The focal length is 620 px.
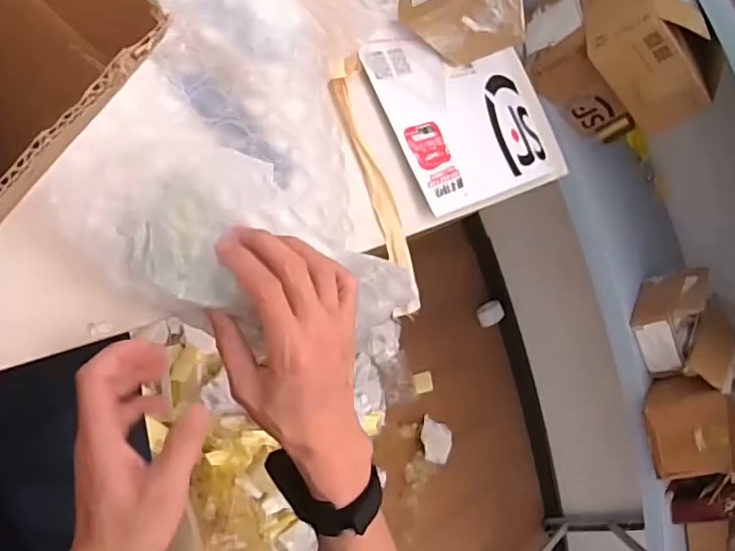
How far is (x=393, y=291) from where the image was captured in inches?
19.77

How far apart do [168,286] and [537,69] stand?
90.7 cm

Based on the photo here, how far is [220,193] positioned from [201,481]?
0.871 meters

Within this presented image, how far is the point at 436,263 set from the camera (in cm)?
180.0

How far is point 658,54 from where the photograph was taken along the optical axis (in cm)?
85.5

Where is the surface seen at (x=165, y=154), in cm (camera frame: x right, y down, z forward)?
(-13.8, -8.5, 40.5)

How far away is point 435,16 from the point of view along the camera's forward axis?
654mm

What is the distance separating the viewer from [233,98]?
50.1cm

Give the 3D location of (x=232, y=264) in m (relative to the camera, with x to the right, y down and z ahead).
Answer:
(-0.088, -0.007, 0.394)

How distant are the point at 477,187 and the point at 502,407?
1.195 meters

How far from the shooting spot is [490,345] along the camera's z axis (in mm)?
1839

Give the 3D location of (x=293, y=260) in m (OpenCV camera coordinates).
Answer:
(-0.050, -0.010, 0.415)

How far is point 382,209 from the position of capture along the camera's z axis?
0.632 metres

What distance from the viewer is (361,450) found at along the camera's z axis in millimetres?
445

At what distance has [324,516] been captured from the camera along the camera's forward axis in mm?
446
